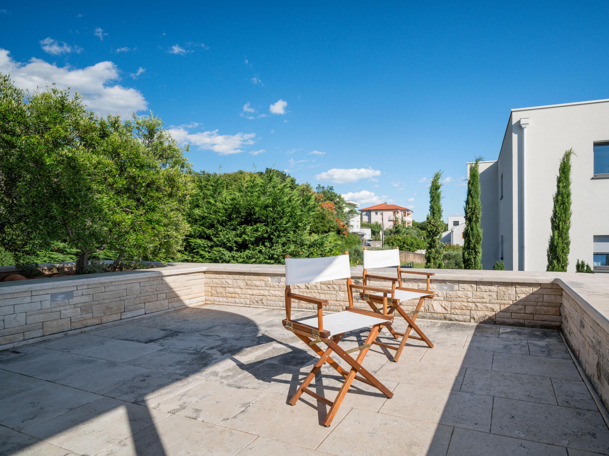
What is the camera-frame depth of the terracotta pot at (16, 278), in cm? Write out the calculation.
Edge pixels: (2, 280), (27, 278)
Real size across the line of sight ≈ 34.7 cm
Apparent size = √((27 - 2)² + (280 - 278)²) = 25 px
Focal length ≈ 350 px
Distance from the camera = focal length × real size / apparent size = 350 × 34.7 / 25 = 485.8 cm
